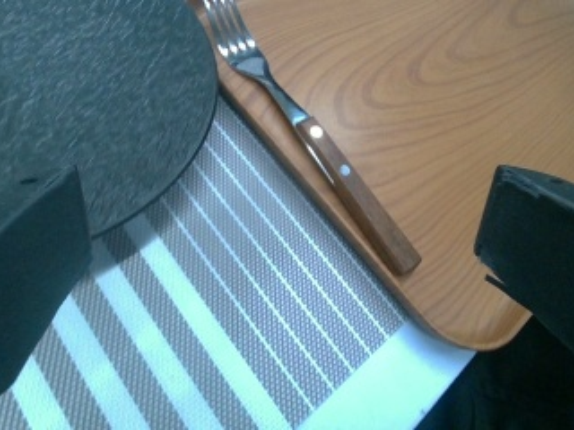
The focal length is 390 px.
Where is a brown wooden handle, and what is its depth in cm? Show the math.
Position in the image: (393, 248)
Opposite edges: (300, 123), (409, 269)
Size in pixels = √((409 - 300)² + (269 - 123)²) = 182 px
Actual size ≈ 9.7 cm
Distance from the camera = focal length × actual size / size in pixels = 390 × 9.7 / 182 = 20.8 cm
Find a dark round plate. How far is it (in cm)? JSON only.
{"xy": [29, 86], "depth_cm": 19.4}
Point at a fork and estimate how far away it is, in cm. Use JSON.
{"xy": [235, 42], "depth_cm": 24.3}
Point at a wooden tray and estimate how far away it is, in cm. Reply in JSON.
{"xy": [452, 86], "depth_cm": 26.9}
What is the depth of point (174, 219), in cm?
19.1
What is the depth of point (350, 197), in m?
0.204
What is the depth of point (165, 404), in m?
0.155
